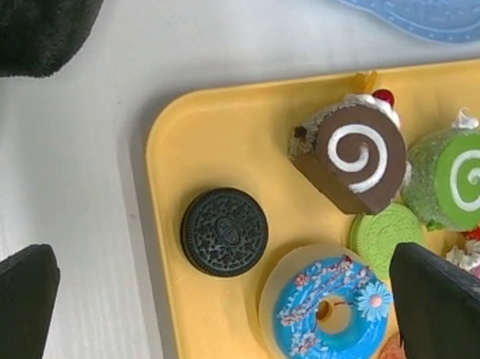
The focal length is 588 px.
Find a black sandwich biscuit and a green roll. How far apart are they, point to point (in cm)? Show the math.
Black sandwich biscuit: pixel (224, 232), depth ≈ 30.1 cm
Green roll: pixel (462, 178), depth ≈ 31.9 cm
Difference in the image plane ≈ 13.3 cm
Depth difference = 31.9 - 30.1 = 1.8 cm
Straight-line distance = √(difference in the image plane² + depth difference²) = √(13.3² + 1.8²) = 13.4 cm
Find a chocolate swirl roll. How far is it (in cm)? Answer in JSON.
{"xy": [349, 154], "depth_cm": 30.0}
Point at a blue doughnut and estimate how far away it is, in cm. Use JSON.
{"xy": [325, 313], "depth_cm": 31.3}
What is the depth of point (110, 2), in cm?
30.4
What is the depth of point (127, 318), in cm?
29.7
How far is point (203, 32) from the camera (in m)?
0.32
